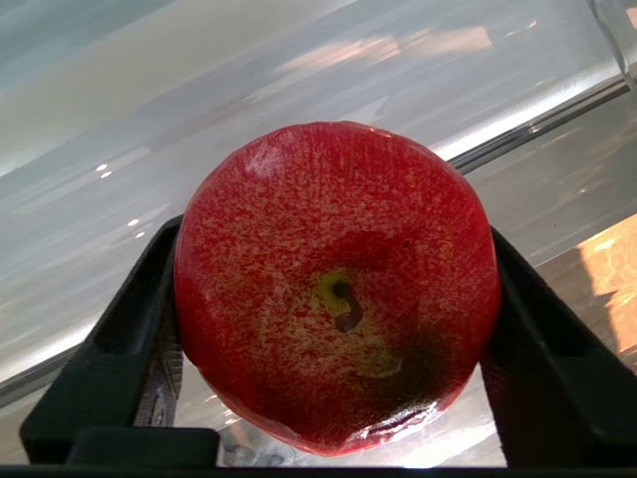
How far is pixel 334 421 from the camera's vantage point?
82mm

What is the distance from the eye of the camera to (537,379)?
80 mm

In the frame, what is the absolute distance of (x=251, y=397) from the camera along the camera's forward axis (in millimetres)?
82

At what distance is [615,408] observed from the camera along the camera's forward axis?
7.0 cm

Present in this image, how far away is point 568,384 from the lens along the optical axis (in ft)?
0.239

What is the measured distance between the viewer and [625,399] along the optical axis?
0.236ft
